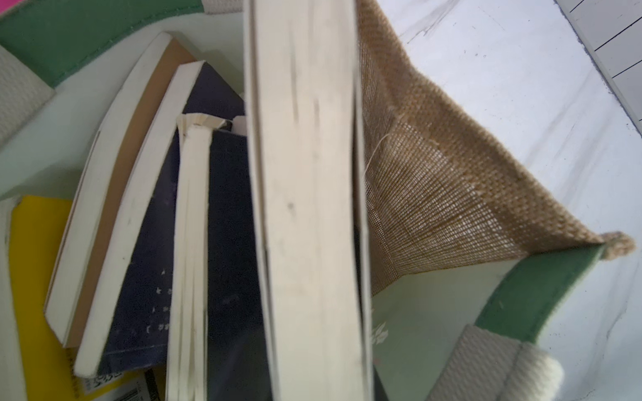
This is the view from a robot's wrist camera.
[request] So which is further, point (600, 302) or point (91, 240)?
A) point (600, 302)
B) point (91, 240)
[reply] A
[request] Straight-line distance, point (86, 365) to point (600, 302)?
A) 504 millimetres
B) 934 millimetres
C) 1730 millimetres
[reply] A
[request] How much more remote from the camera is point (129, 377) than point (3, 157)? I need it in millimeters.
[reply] 23 millimetres
